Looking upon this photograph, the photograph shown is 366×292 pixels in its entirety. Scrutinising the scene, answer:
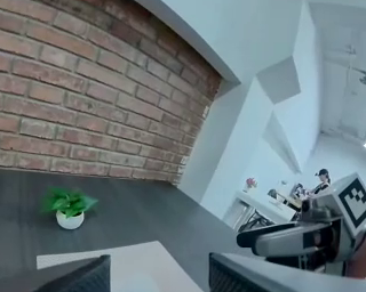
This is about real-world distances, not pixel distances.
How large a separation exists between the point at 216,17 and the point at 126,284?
88.8 cm

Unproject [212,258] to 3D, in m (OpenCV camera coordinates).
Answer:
(0.018, 0.064, 0.087)

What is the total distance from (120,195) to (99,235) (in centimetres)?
23.9

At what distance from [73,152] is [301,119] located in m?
2.367

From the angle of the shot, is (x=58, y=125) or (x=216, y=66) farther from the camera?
(x=216, y=66)

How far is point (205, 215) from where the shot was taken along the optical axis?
0.719 m

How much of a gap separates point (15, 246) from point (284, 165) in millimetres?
3379

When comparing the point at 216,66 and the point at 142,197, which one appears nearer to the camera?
the point at 142,197

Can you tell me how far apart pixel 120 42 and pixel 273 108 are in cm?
105.2

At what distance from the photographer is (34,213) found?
0.964 feet

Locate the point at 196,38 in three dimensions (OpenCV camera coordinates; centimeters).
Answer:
(5.9, -42.7, 64.1)

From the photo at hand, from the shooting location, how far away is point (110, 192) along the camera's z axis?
56.1 cm

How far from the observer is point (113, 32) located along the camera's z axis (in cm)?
52.3

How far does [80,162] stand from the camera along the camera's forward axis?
0.580 m

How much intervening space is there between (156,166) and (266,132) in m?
1.310

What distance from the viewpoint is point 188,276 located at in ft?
0.849

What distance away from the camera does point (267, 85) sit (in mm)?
975

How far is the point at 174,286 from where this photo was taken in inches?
8.84

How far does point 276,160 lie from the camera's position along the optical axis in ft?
7.763

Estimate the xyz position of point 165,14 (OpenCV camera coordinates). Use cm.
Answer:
(-4.9, -46.3, 53.5)

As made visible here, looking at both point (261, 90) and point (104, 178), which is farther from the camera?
point (261, 90)

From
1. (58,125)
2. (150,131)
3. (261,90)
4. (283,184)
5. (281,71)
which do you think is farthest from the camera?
(283,184)

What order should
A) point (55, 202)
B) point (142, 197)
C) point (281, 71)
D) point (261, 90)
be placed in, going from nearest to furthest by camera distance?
point (55, 202), point (142, 197), point (281, 71), point (261, 90)
